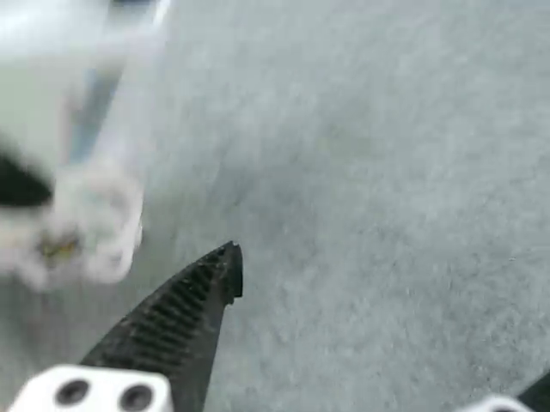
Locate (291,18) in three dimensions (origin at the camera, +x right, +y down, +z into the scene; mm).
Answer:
(19, -164, 347)

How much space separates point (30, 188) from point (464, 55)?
0.376m

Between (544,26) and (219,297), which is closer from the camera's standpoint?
(219,297)

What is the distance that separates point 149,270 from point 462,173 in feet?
0.917

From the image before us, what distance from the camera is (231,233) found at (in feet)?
1.033

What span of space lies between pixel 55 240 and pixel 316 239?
207 mm

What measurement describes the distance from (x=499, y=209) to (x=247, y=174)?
8.92 inches

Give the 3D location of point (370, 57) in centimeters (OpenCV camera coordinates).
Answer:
(9.0, -13.1, 35.2)

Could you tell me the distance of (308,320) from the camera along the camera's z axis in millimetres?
313

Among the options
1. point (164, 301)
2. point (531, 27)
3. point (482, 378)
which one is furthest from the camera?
point (531, 27)

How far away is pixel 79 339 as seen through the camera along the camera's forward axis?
0.953 ft

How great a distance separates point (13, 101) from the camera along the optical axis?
119 millimetres

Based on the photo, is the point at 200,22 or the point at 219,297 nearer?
the point at 219,297

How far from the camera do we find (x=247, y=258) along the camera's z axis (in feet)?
1.029

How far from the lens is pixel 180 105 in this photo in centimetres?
32.4

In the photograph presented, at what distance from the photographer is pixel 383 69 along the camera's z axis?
0.352 meters

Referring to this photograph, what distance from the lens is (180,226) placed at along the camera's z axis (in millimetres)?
311

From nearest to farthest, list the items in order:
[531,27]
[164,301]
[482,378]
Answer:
[164,301] → [482,378] → [531,27]

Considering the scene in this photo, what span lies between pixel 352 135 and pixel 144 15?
243 mm

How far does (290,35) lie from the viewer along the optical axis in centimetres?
34.5

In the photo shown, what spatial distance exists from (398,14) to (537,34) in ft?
0.473

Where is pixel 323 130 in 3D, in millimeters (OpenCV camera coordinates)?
(46, -62, 337)

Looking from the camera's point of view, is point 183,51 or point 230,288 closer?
point 230,288
